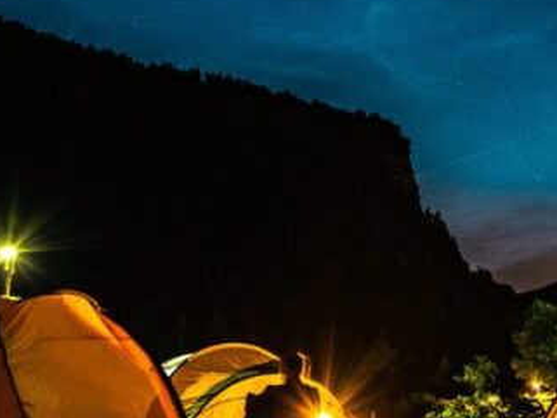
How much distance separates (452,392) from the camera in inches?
3021

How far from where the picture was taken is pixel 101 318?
9997 mm

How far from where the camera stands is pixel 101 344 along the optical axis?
961 cm

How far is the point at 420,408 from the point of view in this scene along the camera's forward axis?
2790 inches

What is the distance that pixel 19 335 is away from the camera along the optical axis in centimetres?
890

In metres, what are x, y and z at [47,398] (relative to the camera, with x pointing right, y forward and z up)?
(-2.22, 8.71, -1.88)

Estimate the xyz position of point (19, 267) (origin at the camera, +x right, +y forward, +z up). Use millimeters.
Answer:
(-23114, 80322, -5301)

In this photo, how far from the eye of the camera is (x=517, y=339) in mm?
45505

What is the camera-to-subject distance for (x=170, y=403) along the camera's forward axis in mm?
10228

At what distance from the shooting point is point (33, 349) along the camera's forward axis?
892 centimetres

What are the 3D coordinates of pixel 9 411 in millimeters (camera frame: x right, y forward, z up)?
(-2475, 8370, -1925)

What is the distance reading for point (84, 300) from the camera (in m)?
9.96
